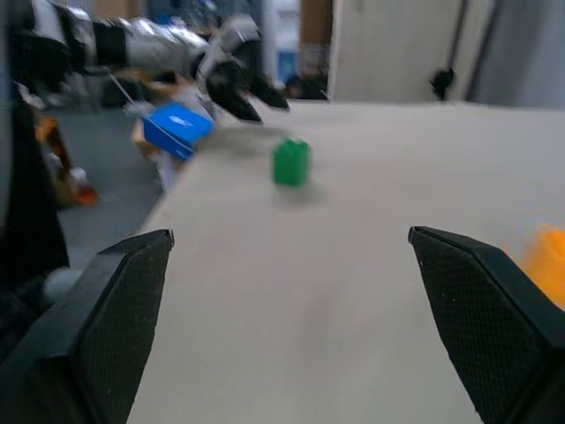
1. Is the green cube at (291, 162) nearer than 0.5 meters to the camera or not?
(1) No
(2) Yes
(2)
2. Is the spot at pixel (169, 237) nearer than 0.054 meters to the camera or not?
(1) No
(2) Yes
(1)
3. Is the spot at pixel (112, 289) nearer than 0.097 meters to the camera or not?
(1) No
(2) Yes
(2)
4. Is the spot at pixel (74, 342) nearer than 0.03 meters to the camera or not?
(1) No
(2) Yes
(1)
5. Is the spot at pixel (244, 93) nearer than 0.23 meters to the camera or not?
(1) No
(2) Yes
(1)
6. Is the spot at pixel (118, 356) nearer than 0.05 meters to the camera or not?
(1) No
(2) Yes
(1)
